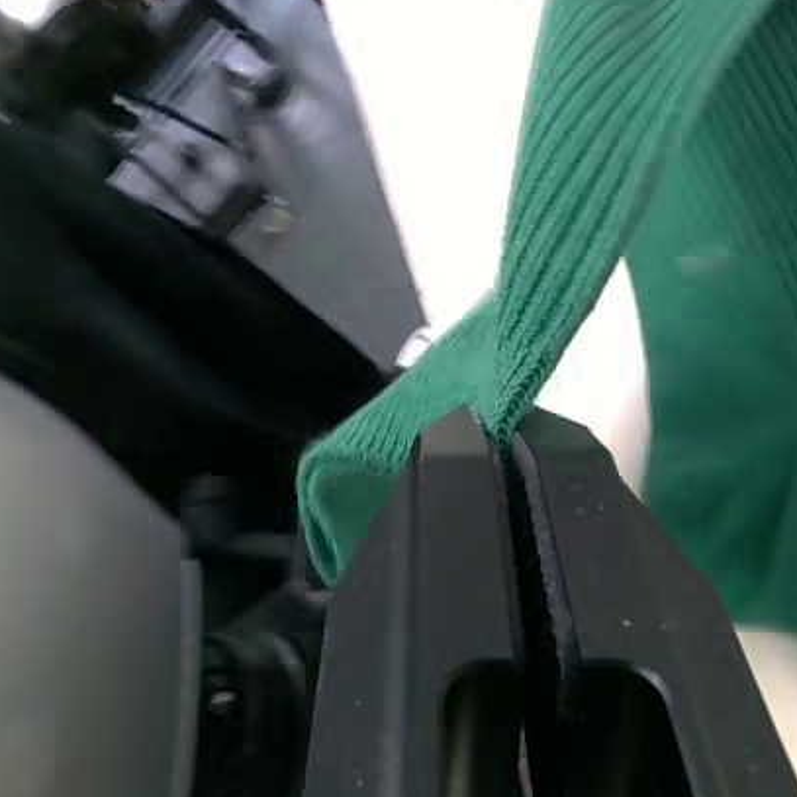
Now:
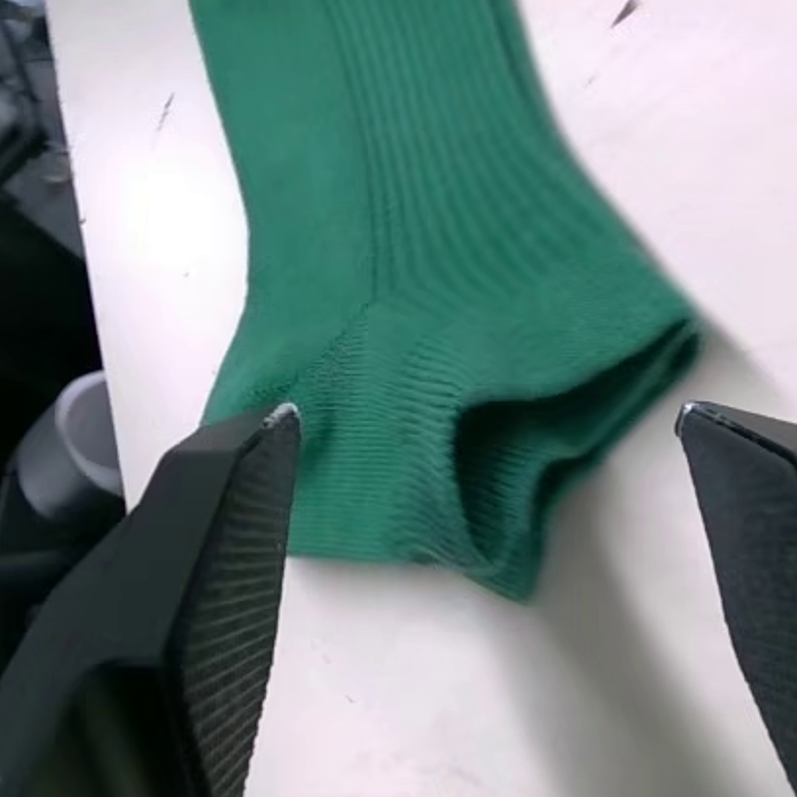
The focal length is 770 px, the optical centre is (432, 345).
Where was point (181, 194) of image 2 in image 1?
hidden
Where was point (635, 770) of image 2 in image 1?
out of view
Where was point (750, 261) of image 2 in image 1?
out of view
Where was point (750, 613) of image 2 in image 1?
on the gripper
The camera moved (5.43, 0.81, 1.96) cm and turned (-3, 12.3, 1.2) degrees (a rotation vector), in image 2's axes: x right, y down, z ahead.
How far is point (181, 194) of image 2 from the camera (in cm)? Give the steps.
Match in image 1: hidden, so can't triangulate
Estimated depth ≈ 23.5 cm
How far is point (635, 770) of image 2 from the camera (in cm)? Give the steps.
Match in image 1: out of view, so can't triangulate
Estimated depth ≈ 11.9 cm
